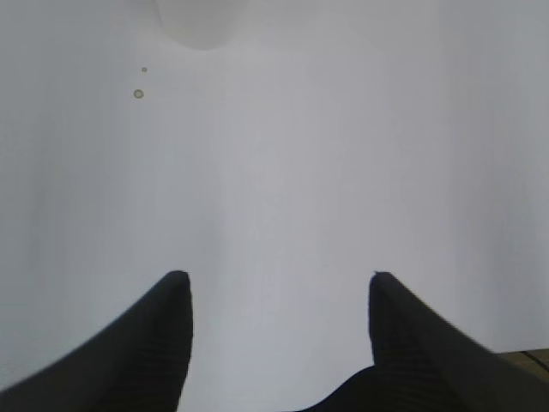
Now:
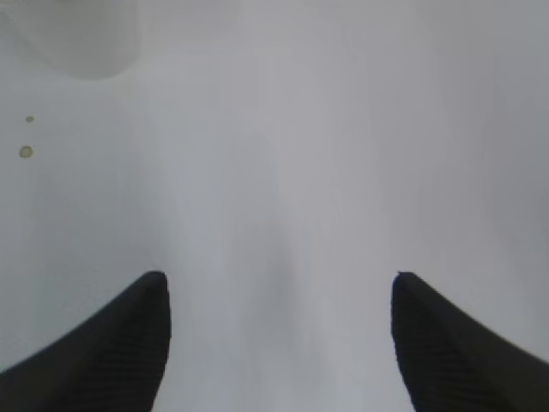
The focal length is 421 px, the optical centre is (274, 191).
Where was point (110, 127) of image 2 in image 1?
[201, 89]
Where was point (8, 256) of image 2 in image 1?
[117, 168]
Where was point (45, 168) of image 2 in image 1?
[150, 110]
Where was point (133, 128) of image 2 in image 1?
[217, 93]
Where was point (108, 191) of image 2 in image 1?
[192, 137]
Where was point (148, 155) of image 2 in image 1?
[225, 117]
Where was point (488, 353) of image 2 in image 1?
on the gripper
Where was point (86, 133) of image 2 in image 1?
[183, 90]
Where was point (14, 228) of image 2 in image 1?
[123, 149]
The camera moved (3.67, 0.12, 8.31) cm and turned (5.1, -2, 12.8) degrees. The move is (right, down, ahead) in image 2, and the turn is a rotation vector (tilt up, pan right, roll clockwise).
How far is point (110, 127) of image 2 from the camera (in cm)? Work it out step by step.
In image 1: (201, 89)
Lens distortion: small
Without the rotation = (201, 89) rotated by (-5.1, 2, -12.8) degrees = (201, 145)
Shift in x = 201 - 110 = 91 px
Pixels from centre = 201 - 274 = -73 px
Depth = (focal length × move right - pixels from centre × move ahead) / shift = (421 × 3.67 - (-73) × 8.31) / 91 = (1545.07 - (-606.63)) / 91 = 2151.7 / 91 = 23.6 cm
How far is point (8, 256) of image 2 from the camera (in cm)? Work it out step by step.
In image 1: (117, 168)
Lens distortion: small
Without the rotation = (117, 168) rotated by (-5.1, 2, -12.8) degrees = (136, 239)
Shift in x = 136 - 8 = 128 px
Pixels from centre = 136 - 274 = -138 px
Depth = (focal length × move right - pixels from centre × move ahead) / shift = (421 × 3.67 - (-138) × 8.31) / 128 = (1545.07 - (-1146.78)) / 128 = 2691.85 / 128 = 21.0 cm
